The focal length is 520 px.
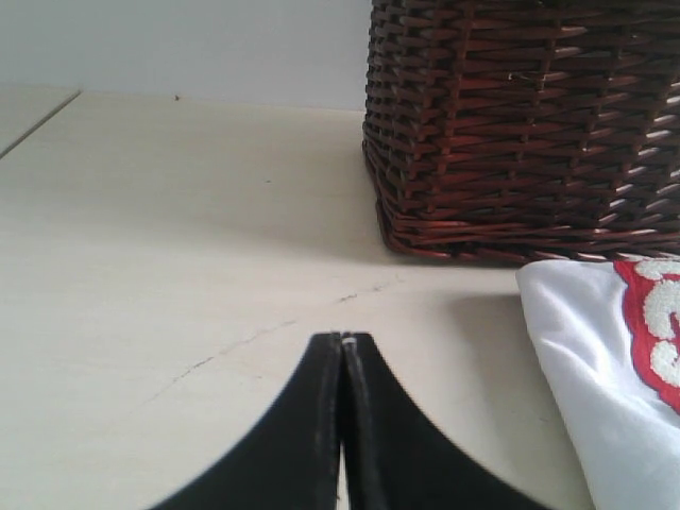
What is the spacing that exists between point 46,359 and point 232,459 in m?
0.309

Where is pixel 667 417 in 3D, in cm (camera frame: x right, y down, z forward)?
(17.4, 9.8, 27.8)

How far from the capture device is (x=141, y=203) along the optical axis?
0.472 m

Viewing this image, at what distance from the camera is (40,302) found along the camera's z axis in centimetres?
36.5

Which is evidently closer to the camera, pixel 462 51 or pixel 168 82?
pixel 462 51

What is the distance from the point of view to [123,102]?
25.69 inches

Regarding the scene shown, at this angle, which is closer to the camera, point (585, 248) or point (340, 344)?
point (340, 344)

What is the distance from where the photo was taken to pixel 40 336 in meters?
0.341

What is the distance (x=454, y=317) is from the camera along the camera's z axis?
1.223ft

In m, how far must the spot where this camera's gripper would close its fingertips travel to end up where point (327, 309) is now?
0.255

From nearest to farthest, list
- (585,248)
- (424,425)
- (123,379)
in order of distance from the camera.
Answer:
(424,425)
(123,379)
(585,248)

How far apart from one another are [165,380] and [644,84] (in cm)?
34.7

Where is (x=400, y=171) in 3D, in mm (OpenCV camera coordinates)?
(49, -47, 410)

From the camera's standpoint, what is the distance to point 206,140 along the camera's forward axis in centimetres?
58.0

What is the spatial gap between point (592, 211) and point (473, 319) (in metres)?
0.123

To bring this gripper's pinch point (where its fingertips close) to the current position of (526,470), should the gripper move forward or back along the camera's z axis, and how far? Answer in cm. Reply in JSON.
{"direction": "forward", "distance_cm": 16.2}

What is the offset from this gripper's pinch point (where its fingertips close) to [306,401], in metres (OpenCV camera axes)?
(-0.007, -0.004, -0.034)

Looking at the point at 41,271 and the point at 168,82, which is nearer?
the point at 41,271

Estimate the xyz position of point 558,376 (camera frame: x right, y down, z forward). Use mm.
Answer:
(128, 84, 307)

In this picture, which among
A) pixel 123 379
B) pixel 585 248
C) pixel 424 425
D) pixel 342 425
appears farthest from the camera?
pixel 585 248

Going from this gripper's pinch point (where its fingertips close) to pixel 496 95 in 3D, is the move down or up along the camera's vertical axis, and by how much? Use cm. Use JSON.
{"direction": "up", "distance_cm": 11.8}

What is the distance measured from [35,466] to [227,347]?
118mm

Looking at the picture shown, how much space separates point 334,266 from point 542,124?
0.595ft

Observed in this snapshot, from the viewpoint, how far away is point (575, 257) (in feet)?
1.364

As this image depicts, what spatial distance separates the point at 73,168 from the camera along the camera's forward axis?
20.28 inches

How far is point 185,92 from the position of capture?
2.193ft

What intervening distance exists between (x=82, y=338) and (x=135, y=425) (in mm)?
82
